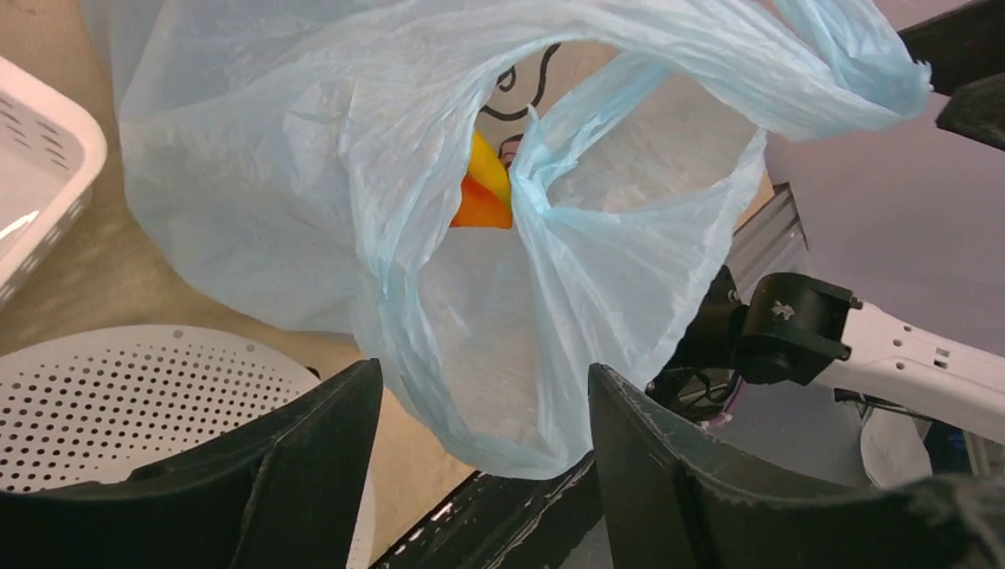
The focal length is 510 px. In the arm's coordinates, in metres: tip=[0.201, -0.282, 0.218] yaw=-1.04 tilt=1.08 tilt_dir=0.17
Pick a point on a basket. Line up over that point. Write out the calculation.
Basket: pixel (53, 148)
Where the gripper would land: (309, 362)
Gap right in the image ≈ -0.123 m
Gap up in the image ≈ 0.089 m
Image right, in the arm's axes = (cos(yaw), sin(yaw)) = (cos(-1.04), sin(-1.04)) = (0.506, -0.862)
Image up, in the arm's axes = (-sin(yaw), cos(yaw)) = (0.862, 0.506)
Move = gap right × image right + gap up × image up = -0.123 × (0.506, -0.862) + 0.089 × (0.862, 0.506) = (0.014, 0.151) m
New position = tip + move = (0.201, -0.282) + (0.014, 0.151) = (0.215, -0.131) m
Distance to move = √(0.014² + 0.151²) = 0.152 m
Lined up already (within 0.02 m)? 0.152 ≥ 0.02, so no
